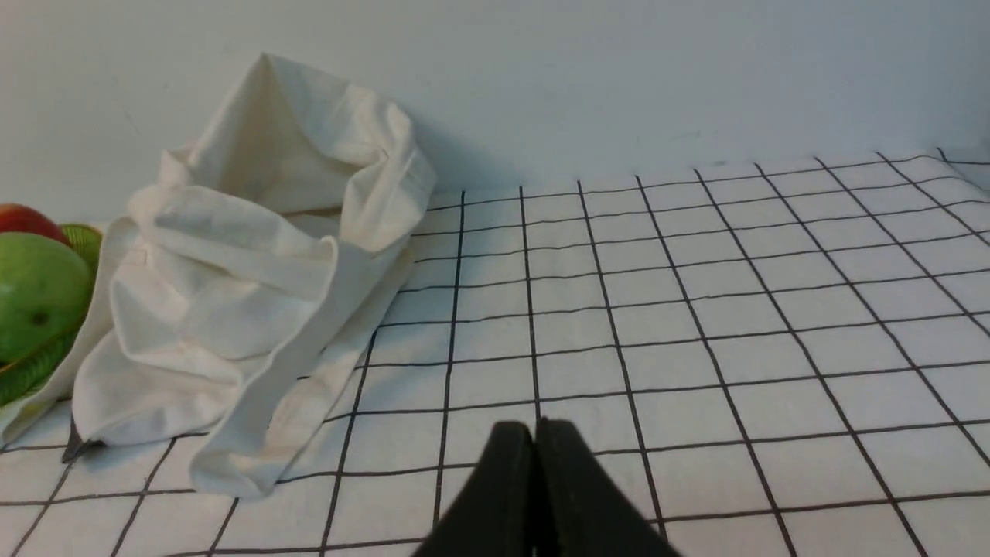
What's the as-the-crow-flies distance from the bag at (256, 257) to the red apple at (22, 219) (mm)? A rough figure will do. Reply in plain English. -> The distance of the bag at (256, 257) from the red apple at (22, 219) is about 210 millimetres.
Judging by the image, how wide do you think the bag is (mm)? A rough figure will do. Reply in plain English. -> Side to side, the width of the bag is about 154 millimetres.
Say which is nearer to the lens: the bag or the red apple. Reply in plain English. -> Depth-wise, of the bag and the red apple, the nearer is the bag.
